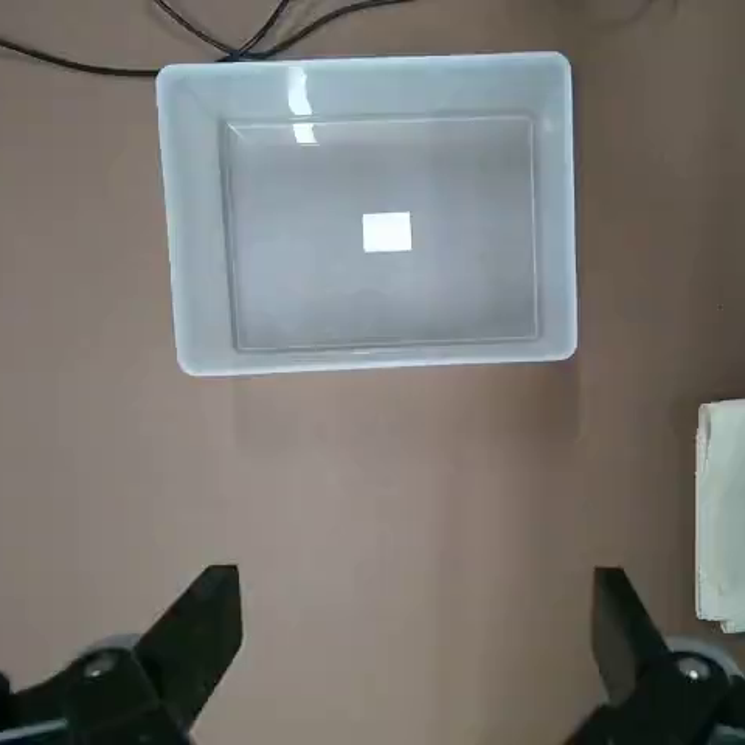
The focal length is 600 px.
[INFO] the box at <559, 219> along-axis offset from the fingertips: 0.364 m
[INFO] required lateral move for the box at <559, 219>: right
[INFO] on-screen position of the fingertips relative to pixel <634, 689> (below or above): above
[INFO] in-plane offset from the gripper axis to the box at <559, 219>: right by 0.090 m and up by 0.140 m
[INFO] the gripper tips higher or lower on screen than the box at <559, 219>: lower
